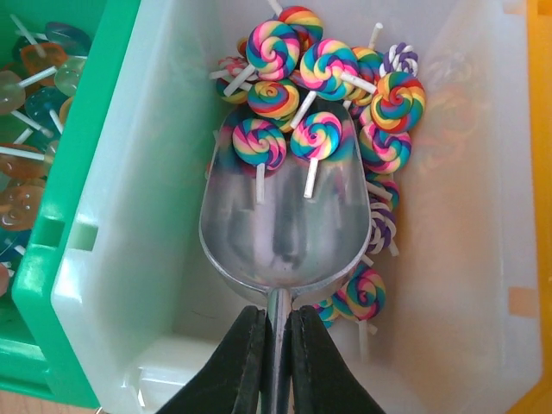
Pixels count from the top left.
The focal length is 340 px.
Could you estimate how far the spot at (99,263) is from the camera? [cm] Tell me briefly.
In camera coordinates, the spot at (99,263) has a depth of 9.0 centimeters.
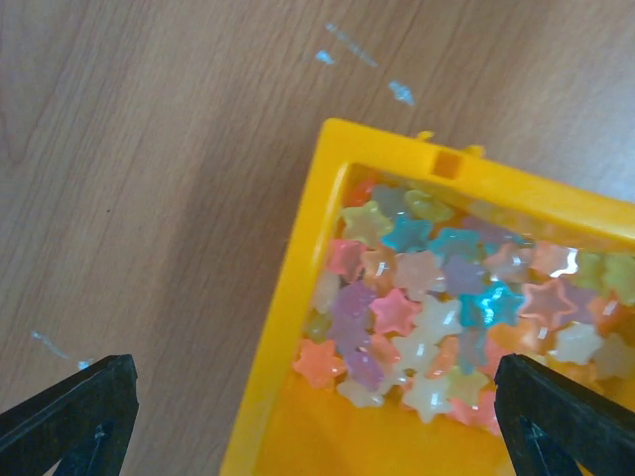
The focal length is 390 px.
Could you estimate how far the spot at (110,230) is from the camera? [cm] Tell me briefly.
In camera coordinates, the spot at (110,230) has a depth of 20.2 centimeters.
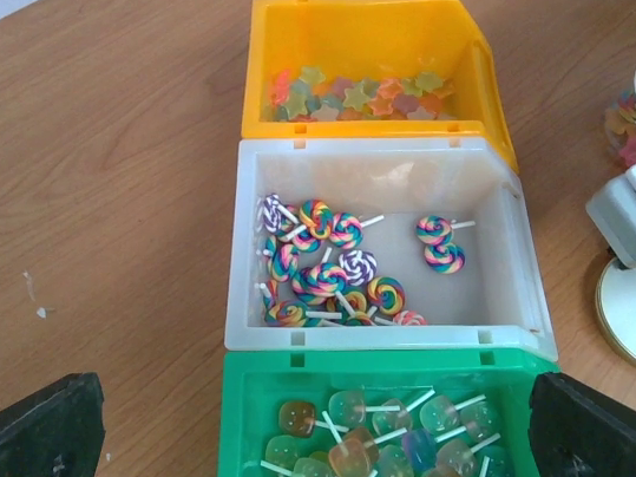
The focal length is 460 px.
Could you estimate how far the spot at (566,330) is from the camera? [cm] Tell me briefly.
In camera coordinates, the spot at (566,330) has a depth of 29.9 centimeters.
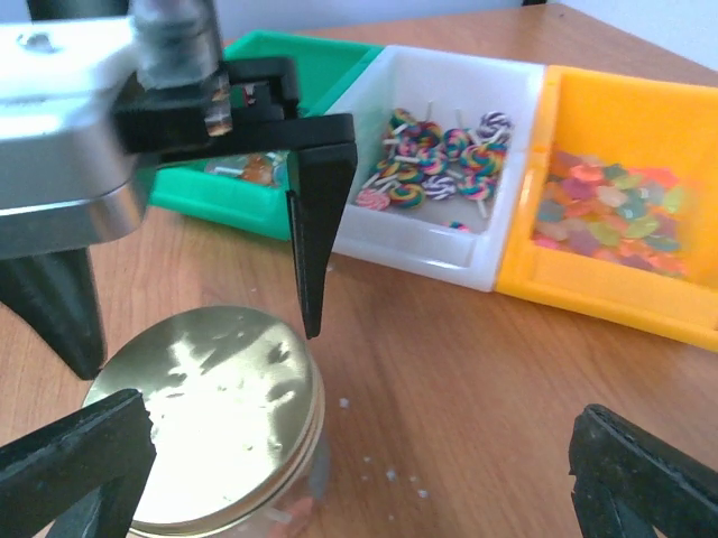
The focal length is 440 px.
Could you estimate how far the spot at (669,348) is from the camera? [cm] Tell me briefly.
In camera coordinates, the spot at (669,348) has a depth of 24.0 centimeters.
